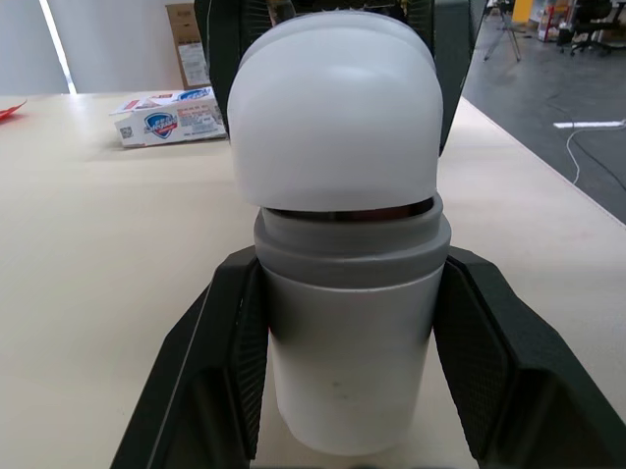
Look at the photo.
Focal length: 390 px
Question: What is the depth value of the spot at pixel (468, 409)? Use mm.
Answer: The spot at pixel (468, 409) sits about 72 millimetres away.

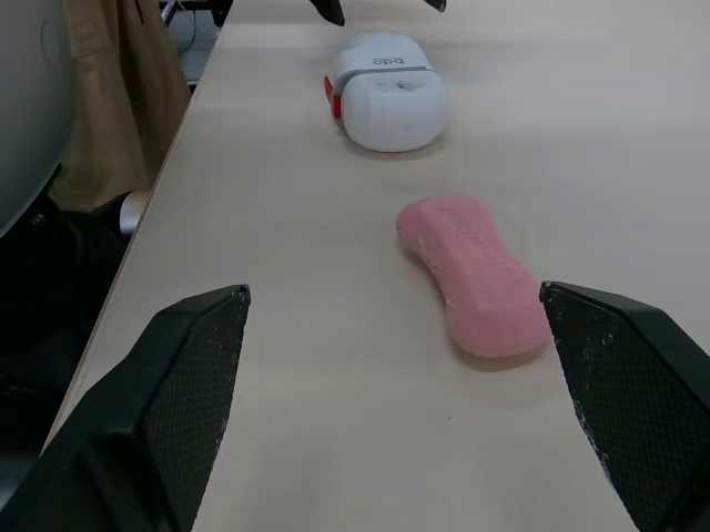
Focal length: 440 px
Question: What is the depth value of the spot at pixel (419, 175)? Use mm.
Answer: The spot at pixel (419, 175) sits about 256 millimetres away.

